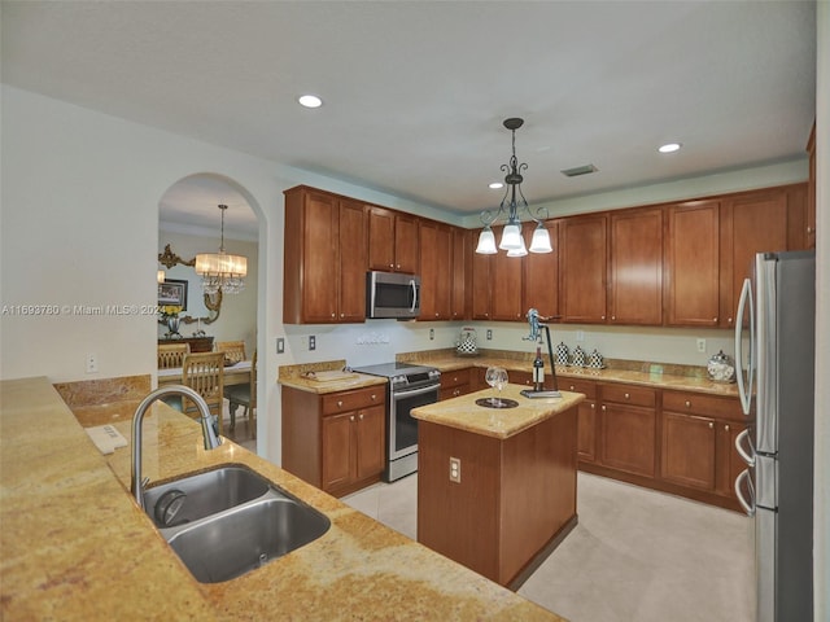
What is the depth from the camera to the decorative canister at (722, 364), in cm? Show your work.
Edge pixels: (721, 349), (721, 382)
Physical span across the view ≈ 28.0 cm
Span in the image = 382 - 349 = 33 px
Focal length ≈ 410 px
Depth = focal length · physical span / span in the image = 410 · 28.0 / 33 = 347.9 cm
